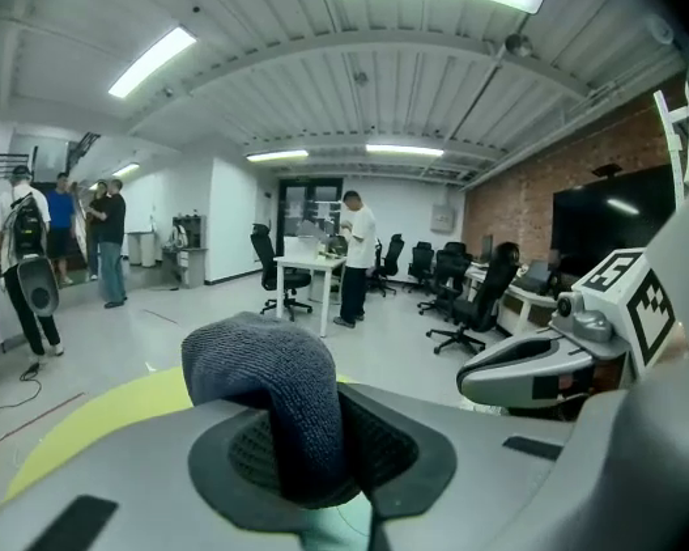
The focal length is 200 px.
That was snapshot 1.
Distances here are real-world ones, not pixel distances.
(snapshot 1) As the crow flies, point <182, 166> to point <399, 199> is 5.08 metres.
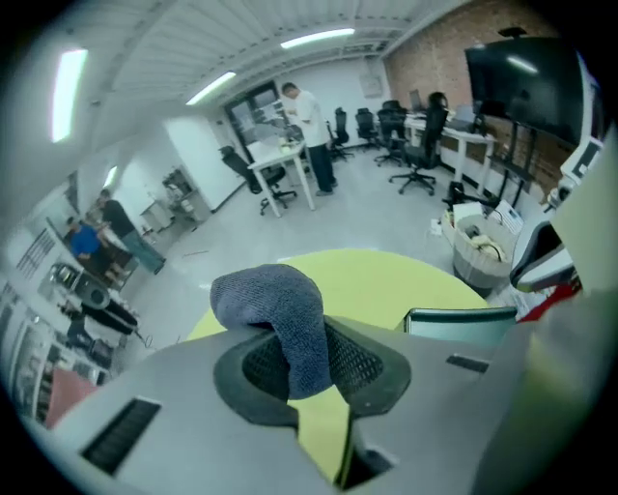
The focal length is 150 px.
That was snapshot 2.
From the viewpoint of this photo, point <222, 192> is 3.39 metres away.
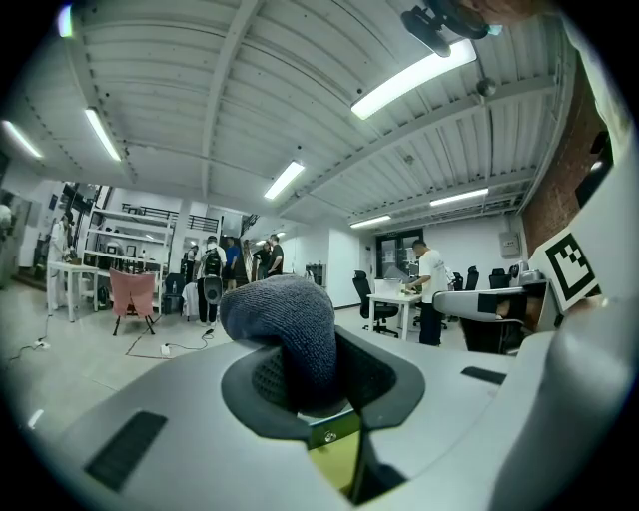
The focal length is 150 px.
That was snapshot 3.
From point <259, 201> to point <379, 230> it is 4.25 metres.
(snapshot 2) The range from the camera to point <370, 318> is 0.19 metres.
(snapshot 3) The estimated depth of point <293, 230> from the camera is 5.93 metres.
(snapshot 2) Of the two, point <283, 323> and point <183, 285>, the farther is point <183, 285>.
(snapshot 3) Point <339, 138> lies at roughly 1.90 metres from the camera.
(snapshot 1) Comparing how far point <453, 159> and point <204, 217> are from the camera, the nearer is point <204, 217>.
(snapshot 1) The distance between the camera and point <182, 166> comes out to 2.96 metres.
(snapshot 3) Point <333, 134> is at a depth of 1.83 metres.
